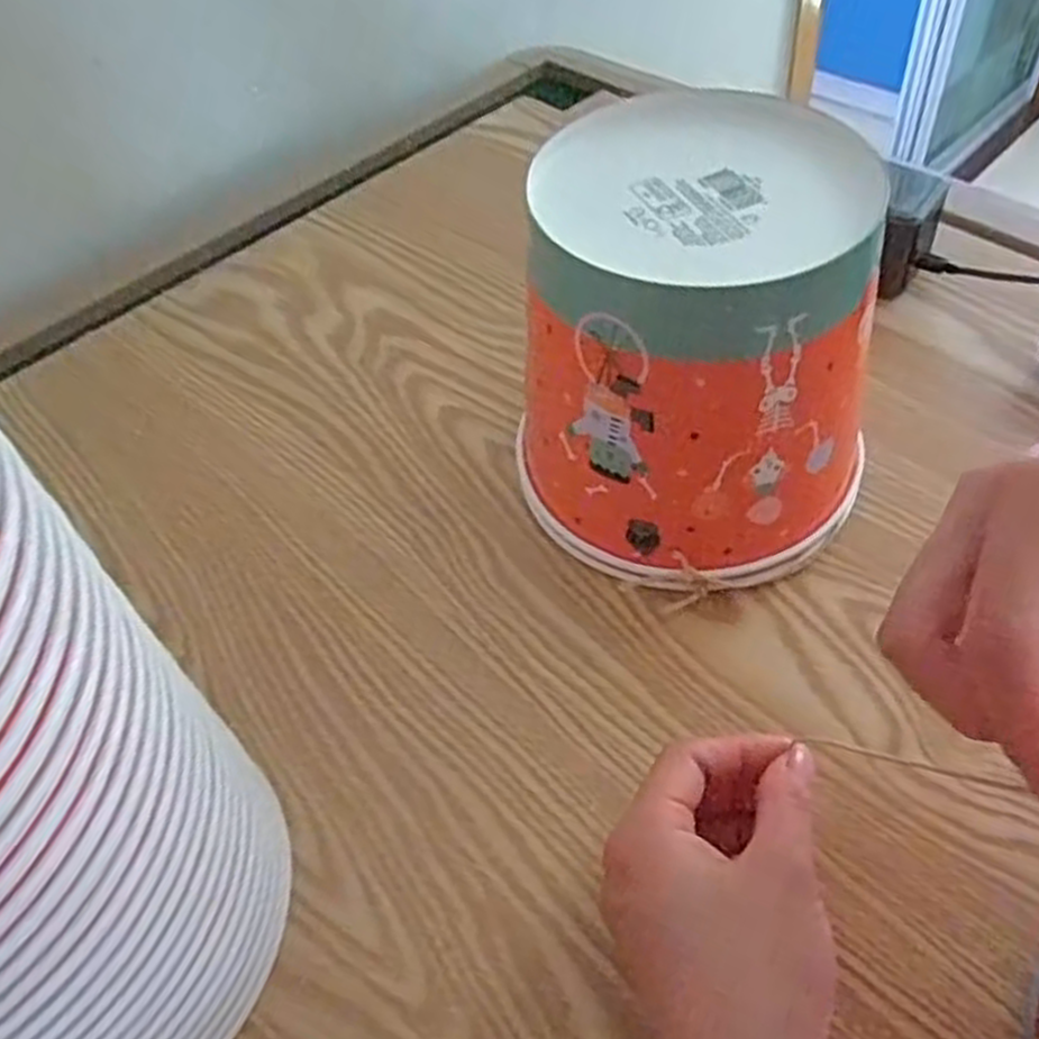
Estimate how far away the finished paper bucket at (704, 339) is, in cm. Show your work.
Opposite edges: (708, 91), (708, 588)
Actual size ≈ 21.1 cm
Size in pixels = 588 - 91 = 497 px
Focal length ≈ 900 px
Distance from the camera = focal length · actual size / size in pixels = 900 · 21.1 / 497 = 38.2 cm
